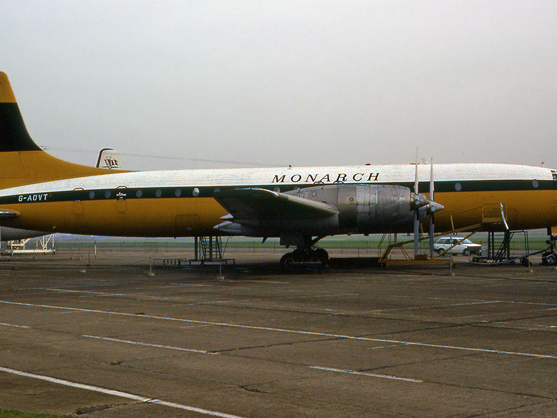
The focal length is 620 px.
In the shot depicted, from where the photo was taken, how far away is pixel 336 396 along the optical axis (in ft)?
24.6

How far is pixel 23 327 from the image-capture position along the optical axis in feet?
43.0

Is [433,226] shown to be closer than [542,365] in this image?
No

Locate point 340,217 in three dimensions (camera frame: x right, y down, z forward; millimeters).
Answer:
(2718, 375, 27119)

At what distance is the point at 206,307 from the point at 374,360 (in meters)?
7.56

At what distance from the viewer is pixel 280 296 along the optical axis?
18807mm

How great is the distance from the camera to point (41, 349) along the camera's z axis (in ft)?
35.1

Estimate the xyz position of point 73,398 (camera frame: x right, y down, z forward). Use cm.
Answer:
(-249, 229, 739)

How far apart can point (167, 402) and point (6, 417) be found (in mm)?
1762

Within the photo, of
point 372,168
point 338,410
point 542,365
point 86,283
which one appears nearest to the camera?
point 338,410

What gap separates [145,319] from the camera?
14347mm

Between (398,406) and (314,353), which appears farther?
(314,353)

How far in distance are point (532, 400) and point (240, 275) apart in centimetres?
2065

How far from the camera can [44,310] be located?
632 inches

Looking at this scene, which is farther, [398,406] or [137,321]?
[137,321]

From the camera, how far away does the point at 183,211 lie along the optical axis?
102ft

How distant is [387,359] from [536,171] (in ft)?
75.5

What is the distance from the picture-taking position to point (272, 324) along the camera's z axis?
13.5 m

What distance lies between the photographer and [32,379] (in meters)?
8.41

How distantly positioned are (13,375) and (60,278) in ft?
64.3

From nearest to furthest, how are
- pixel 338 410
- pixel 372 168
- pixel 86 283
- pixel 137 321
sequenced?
pixel 338 410, pixel 137 321, pixel 86 283, pixel 372 168

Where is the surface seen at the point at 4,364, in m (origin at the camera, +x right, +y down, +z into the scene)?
(-4.23, 2.40, 9.42)

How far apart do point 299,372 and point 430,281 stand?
1539 centimetres
